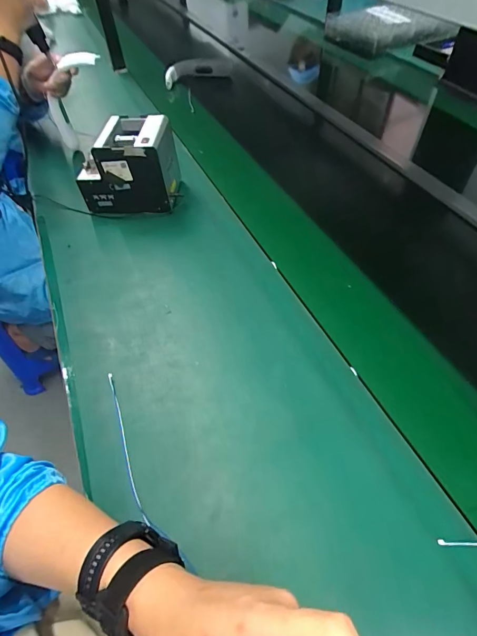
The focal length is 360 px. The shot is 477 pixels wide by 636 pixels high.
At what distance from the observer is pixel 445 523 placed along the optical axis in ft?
1.317

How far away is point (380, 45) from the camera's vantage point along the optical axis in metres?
1.373

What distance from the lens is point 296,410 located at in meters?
0.484

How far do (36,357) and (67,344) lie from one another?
2.668 ft

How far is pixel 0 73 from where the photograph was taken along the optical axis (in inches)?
27.28

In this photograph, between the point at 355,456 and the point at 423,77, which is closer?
the point at 355,456

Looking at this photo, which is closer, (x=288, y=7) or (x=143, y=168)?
(x=143, y=168)

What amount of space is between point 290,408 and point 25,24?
33.97 inches

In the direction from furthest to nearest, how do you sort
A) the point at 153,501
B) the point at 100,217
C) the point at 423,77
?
the point at 423,77
the point at 100,217
the point at 153,501

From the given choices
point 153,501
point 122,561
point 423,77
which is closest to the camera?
point 122,561

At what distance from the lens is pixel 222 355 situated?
1.805ft

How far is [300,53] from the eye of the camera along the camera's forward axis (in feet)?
7.441

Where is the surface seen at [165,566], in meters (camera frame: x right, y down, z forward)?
(-0.057, 0.194, 0.281)

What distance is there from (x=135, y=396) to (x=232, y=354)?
0.155 m

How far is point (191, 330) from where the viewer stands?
0.582 metres

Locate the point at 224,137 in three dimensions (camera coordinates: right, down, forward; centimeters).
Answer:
(-4.0, -50.5, 100.6)

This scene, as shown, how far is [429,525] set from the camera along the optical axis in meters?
0.401

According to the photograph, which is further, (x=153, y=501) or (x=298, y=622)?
(x=153, y=501)

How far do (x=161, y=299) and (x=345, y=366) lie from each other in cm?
32.6

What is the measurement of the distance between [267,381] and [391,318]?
278 millimetres

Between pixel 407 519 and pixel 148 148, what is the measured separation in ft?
2.285

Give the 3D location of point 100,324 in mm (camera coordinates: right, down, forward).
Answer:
(-231, 10, 605)

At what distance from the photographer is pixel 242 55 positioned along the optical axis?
55.86 inches
